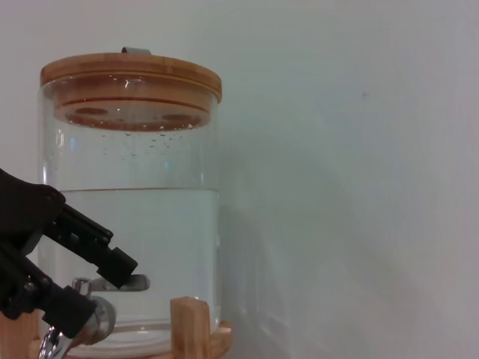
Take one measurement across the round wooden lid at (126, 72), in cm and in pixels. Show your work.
Real size: about 13.4 cm
Edges: (46, 65), (221, 82)
Size in pixels = sqrt((221 - 46)^2 + (82 - 65)^2) = 176 px
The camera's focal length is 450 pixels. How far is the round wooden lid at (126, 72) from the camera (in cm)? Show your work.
Depth = focal length * real size / size in pixels = 450 * 13.4 / 176 = 34.3 cm
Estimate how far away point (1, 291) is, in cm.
22.5
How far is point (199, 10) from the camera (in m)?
0.529
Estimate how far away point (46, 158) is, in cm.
35.7
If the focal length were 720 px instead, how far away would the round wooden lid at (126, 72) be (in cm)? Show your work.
Depth = focal length * real size / size in pixels = 720 * 13.4 / 176 = 54.8 cm
